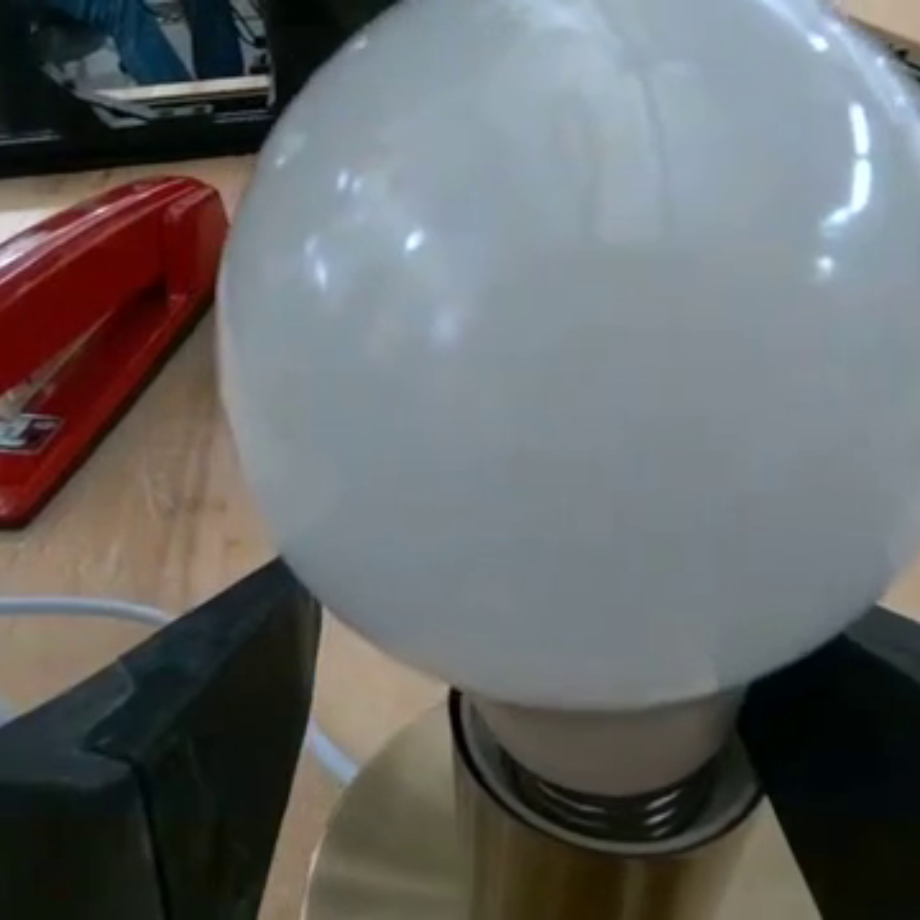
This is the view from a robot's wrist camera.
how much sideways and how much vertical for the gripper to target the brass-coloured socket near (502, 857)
0.003 m to the left / 0.021 m down.
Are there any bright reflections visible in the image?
Yes, there are small bright highlights on the glossy surface of the bulb.
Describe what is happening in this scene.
A large round white bulb sits between two dark gripper fingers, with its threaded base in or just above a brass-coloured lamp socket. A red stapler and a pale cable lie on the table nearby, and a dark-framed object stands in the background.
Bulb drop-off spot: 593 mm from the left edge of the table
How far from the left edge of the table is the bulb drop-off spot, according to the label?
The label puts the bulb drop-off spot 593 mm from the left edge of the table.
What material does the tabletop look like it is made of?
Wood
